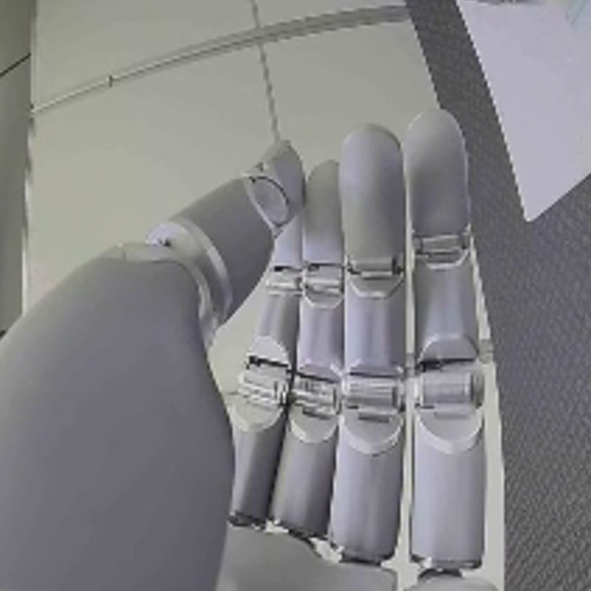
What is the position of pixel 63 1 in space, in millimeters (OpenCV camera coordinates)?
(-802, -895, 1041)

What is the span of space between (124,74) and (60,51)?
30.3cm

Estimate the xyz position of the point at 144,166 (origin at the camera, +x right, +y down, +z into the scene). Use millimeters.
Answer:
(-433, -310, 1011)

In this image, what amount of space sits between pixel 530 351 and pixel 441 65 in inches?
8.91

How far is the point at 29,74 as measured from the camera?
1112 mm

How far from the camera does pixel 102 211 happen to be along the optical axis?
1.004 metres

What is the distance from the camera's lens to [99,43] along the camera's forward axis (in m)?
1.027

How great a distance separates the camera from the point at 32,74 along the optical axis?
103.0cm

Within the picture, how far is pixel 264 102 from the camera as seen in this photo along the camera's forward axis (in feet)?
3.359

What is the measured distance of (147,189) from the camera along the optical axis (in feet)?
3.305

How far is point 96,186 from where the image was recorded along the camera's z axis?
3.308 feet

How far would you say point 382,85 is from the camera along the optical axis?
1.033 meters

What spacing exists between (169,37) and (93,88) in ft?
0.928

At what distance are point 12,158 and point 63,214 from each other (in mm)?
395

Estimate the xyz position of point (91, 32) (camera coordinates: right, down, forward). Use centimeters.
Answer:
(-65.8, -73.9, 103.0)

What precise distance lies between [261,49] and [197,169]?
358 millimetres

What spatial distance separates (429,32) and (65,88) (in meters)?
1.170

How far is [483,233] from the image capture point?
0.330m
